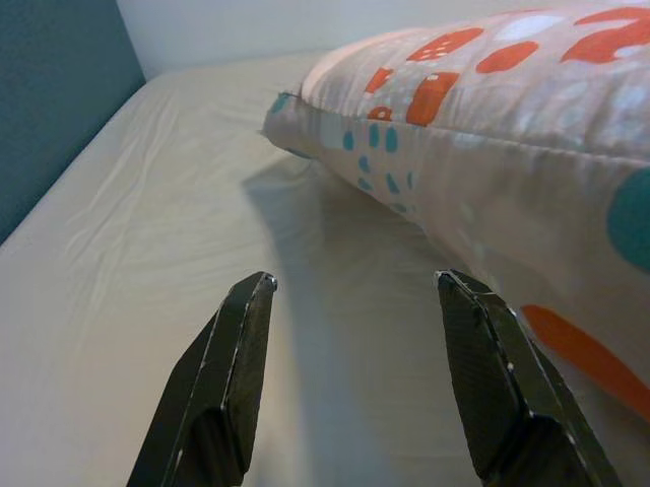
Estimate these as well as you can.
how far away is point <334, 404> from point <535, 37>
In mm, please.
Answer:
About 209 millimeters
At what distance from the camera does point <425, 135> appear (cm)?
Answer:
About 18.9 centimeters
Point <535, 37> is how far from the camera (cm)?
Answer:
About 17.2 centimeters
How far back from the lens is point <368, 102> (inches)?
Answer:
About 9.4 inches
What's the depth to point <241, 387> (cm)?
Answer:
About 7.7 centimeters
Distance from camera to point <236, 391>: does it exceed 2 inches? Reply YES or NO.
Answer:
YES
